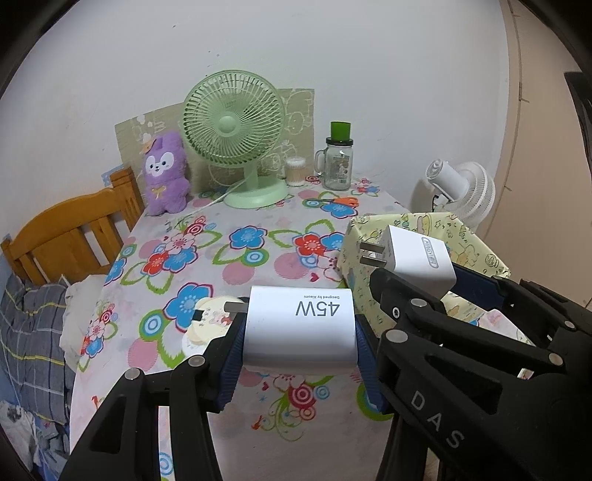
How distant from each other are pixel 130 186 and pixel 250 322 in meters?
0.659

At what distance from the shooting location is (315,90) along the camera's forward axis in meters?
0.527

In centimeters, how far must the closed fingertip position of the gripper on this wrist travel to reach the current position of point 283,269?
23.4

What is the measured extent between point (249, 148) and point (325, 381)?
0.420m

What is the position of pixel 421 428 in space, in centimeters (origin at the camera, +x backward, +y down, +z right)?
(-4.0, 4.4, 3.2)

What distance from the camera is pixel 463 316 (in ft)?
0.701

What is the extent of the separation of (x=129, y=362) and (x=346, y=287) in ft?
1.104

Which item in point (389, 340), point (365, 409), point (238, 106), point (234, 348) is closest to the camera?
point (389, 340)

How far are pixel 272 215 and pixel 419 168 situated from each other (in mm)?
661

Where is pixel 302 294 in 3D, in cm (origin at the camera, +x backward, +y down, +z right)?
(-11.8, 1.9, 0.2)

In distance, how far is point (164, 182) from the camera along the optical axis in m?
0.487

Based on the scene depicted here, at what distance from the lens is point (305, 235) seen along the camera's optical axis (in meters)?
0.434

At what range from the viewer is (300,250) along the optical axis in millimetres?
398

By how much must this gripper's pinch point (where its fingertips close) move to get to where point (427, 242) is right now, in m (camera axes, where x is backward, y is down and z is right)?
(0.000, -0.045, 0.084)

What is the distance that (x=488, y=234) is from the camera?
3.161 feet

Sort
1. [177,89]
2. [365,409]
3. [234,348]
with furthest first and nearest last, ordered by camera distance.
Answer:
[177,89] > [365,409] > [234,348]

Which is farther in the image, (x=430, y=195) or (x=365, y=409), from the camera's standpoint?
(x=430, y=195)

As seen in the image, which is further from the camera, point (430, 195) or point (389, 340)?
point (430, 195)

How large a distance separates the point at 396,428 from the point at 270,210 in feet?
1.654

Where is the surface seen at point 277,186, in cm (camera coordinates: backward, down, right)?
(-57.7, -19.0, -5.6)

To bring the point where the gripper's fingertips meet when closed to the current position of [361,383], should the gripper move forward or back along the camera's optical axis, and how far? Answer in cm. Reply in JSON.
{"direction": "forward", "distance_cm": 8.7}

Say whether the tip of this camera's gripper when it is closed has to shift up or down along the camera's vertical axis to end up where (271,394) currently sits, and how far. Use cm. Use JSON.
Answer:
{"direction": "down", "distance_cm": 11.2}

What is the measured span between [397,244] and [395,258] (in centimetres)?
1.2

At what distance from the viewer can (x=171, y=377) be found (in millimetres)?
60

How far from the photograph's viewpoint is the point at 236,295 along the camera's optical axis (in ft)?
1.056

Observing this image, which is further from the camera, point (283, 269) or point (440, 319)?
point (283, 269)

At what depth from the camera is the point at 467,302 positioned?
0.185 m
